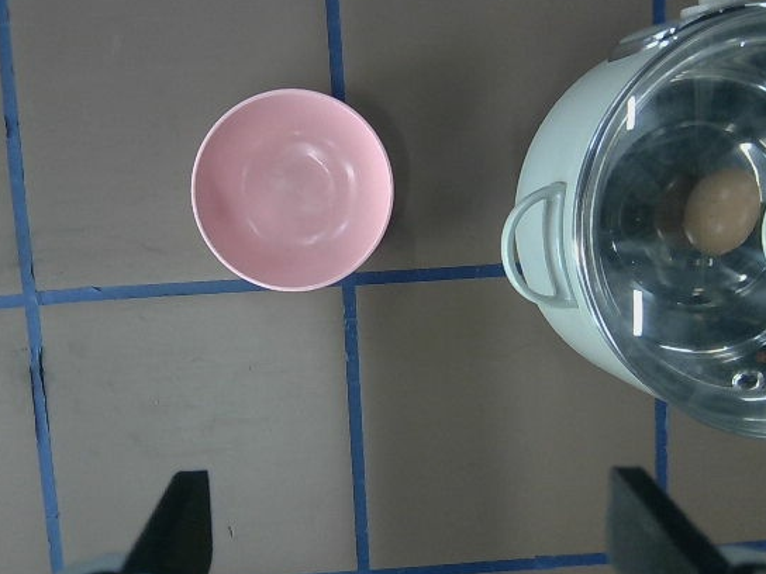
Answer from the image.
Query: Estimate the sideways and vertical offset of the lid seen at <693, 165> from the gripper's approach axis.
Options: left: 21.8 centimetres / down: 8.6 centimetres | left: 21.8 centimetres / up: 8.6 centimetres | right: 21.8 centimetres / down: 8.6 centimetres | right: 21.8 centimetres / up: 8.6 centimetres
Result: right: 21.8 centimetres / up: 8.6 centimetres
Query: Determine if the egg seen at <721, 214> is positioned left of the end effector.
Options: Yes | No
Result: No
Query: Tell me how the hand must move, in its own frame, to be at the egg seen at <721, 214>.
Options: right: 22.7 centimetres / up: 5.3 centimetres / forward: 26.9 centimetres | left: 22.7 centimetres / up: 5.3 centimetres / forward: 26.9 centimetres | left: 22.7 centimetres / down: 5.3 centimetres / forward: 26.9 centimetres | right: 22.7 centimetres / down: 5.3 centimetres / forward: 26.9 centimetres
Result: right: 22.7 centimetres / up: 5.3 centimetres / forward: 26.9 centimetres
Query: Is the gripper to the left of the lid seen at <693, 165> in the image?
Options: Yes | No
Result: Yes
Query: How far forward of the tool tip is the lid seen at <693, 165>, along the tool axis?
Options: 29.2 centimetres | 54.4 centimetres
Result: 29.2 centimetres
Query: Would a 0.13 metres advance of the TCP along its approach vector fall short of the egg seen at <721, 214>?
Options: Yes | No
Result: Yes
